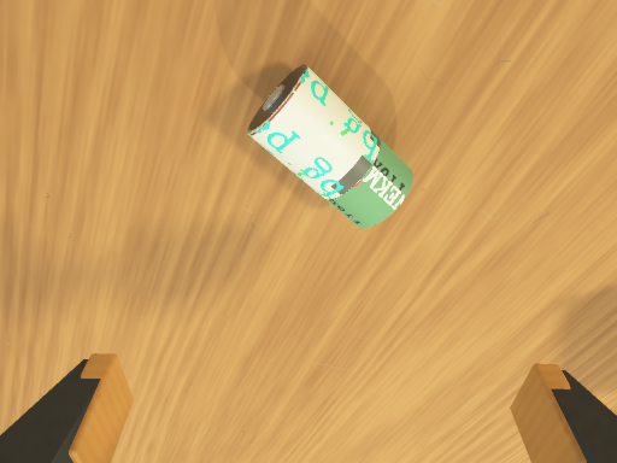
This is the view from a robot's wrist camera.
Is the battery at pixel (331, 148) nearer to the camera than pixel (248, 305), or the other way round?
the battery at pixel (331, 148)
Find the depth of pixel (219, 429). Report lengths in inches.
12.8 inches
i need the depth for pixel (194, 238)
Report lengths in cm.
22.1 centimetres
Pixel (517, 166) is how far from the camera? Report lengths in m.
0.196 metres
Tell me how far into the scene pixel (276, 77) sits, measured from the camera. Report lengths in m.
0.174 metres
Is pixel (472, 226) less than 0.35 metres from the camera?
yes
